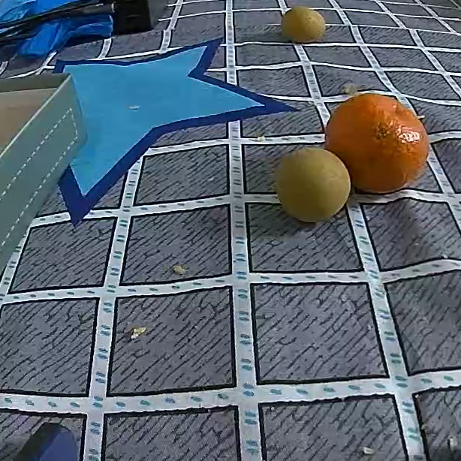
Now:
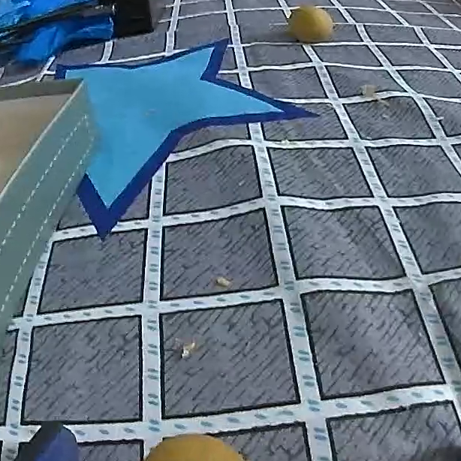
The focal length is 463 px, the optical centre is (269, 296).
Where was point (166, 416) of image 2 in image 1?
[110, 393]
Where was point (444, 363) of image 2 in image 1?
[390, 357]
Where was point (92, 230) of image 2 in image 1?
[67, 216]
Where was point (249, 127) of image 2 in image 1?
[228, 125]
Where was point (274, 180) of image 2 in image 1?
[243, 178]
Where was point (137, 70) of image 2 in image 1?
[130, 66]
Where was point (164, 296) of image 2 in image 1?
[123, 281]
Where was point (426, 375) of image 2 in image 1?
[367, 369]
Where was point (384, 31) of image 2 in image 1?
[379, 33]
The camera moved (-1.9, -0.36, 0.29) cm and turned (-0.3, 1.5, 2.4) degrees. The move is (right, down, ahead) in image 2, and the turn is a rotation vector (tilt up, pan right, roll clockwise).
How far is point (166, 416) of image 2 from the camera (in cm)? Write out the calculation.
Same point in image 1: (110, 393)
Lens distortion: too large to triangulate
Depth by eye ≈ 11.7 cm
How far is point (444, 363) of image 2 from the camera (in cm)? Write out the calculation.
Same point in image 1: (390, 357)
Lens distortion: too large to triangulate
Depth by eye ≈ 12.6 cm
